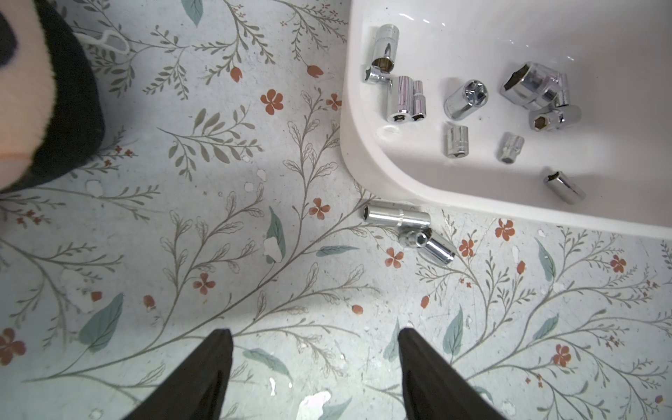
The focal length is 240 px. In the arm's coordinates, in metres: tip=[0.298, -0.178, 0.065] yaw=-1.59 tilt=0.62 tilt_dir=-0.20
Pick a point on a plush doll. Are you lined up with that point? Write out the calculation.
Plush doll: at (52, 124)
Where the gripper would land if it went straight down: (308, 302)
Offset right in the image ≈ -0.113 m
Offset up in the image ≈ 0.083 m
Image right, in the arm's axes = (cos(yaw), sin(yaw)) = (cos(-1.59), sin(-1.59)) = (-0.019, -1.000)
Image up, in the arm's axes = (-sin(yaw), cos(yaw)) = (1.000, -0.019)
Move = offset right × image right + offset up × image up = -0.113 × (-0.019, -1.000) + 0.083 × (1.000, -0.019) = (0.085, 0.111) m
Target = tip + move = (0.298, -0.178) + (0.085, 0.111) = (0.383, -0.067) m
Distance to move = √(0.085² + 0.111²) = 0.140 m
Lined up (within 0.02 m)? 0.140 ≥ 0.02, so no
